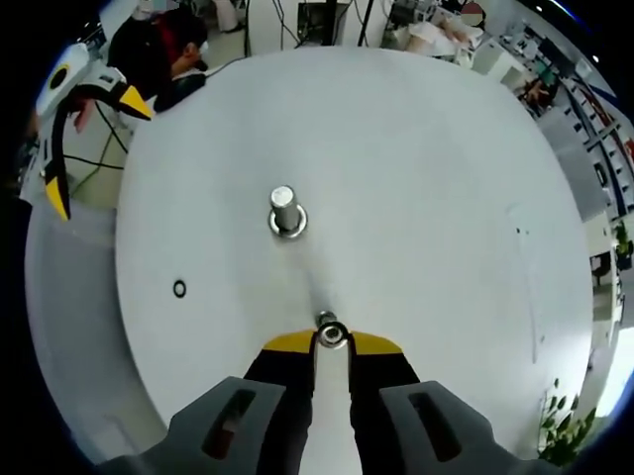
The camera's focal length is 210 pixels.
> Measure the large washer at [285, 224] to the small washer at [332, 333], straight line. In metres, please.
0.094 metres
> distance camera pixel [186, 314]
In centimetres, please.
17.4 centimetres
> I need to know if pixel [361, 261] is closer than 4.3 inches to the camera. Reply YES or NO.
NO
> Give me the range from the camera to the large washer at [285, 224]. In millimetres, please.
171 millimetres
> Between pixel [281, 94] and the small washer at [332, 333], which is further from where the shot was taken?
Pixel [281, 94]
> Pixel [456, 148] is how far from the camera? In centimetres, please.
25.3 centimetres
